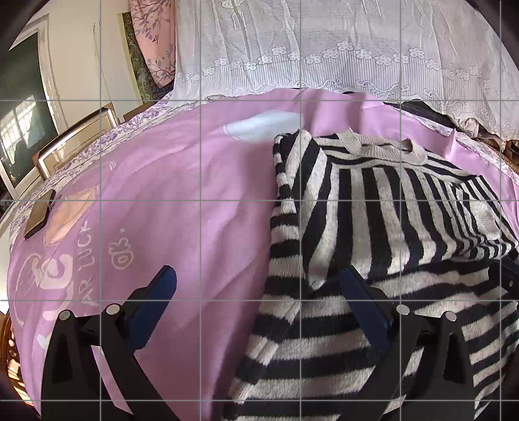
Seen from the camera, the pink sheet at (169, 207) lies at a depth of 0.214 m.
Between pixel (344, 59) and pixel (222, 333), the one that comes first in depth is pixel (222, 333).
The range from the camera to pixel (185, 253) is 0.168 m.
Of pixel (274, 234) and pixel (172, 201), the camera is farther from pixel (172, 201).
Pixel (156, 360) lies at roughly 0.099 m from the camera.
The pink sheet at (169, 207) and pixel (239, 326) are 0.154 m apart.
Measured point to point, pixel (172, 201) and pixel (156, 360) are 0.173 m apart.
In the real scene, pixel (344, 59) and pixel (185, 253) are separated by 0.658 m, point to point.
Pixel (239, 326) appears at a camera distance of 0.119 m.
